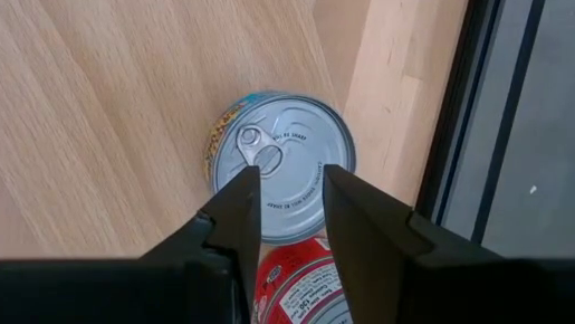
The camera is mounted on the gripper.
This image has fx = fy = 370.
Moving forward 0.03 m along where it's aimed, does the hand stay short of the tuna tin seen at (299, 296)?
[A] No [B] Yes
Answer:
[B]
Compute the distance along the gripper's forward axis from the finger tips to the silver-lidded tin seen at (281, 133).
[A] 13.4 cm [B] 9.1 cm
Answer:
[B]
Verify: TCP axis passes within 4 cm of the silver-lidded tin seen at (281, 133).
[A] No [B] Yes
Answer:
[B]
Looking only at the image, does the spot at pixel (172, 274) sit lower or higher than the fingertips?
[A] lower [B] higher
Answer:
[A]
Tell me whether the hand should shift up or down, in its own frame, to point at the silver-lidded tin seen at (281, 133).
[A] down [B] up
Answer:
[A]
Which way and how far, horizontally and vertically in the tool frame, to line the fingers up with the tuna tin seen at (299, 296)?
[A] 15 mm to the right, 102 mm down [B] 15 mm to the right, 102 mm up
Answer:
[A]
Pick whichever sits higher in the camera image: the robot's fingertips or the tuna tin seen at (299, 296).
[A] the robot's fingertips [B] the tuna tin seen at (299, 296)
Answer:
[A]
